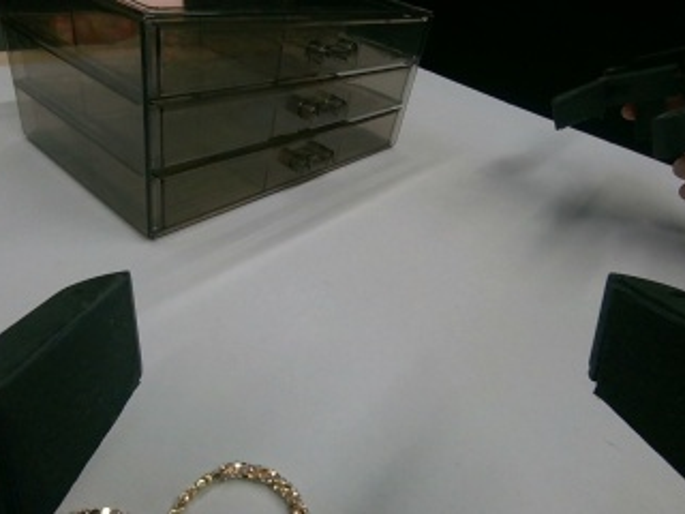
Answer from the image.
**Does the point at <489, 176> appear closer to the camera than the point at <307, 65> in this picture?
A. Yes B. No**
B

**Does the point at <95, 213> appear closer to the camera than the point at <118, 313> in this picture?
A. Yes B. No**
B

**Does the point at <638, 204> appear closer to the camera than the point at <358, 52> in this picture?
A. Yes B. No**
B

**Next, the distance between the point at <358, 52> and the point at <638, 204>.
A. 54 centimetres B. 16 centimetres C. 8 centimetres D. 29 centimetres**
D

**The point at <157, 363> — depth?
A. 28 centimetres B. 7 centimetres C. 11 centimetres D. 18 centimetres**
D

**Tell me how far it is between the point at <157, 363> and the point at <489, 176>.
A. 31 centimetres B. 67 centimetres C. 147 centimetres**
A

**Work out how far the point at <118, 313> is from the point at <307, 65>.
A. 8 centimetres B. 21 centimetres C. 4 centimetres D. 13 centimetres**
B

